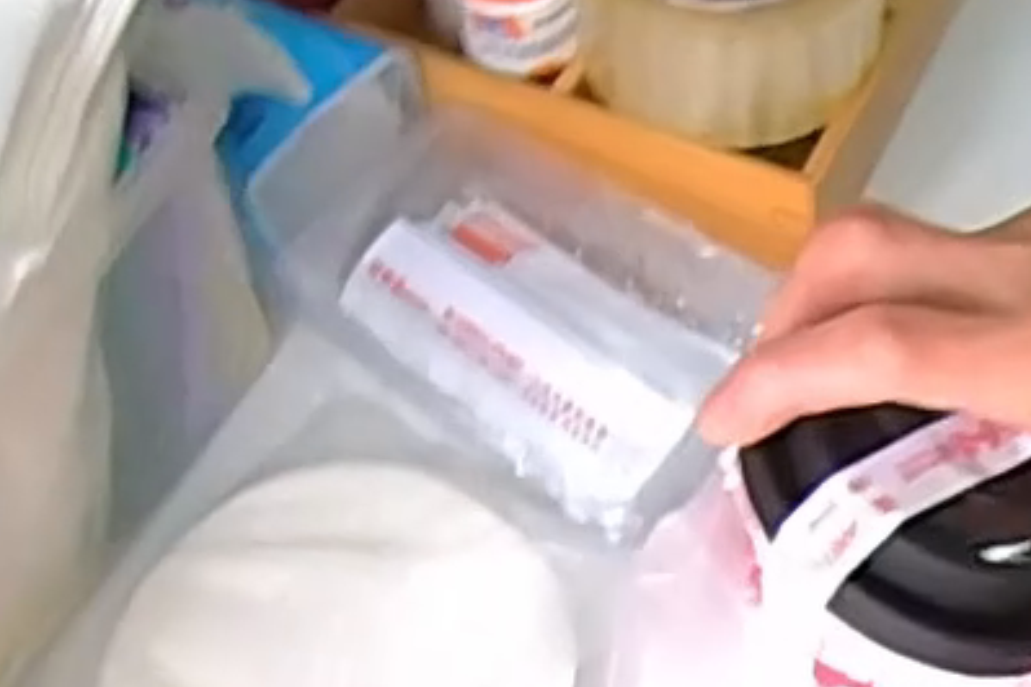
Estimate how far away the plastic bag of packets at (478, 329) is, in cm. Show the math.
Edge pixels: (248, 188), (707, 459)
True size ≈ 19.7 cm
Apparent size = √((707 - 248)² + (459 - 188)²) = 533 px
Focal length ≈ 1490 px
Distance = focal length × true size / apparent size = 1490 × 19.7 / 533 = 55.1 cm
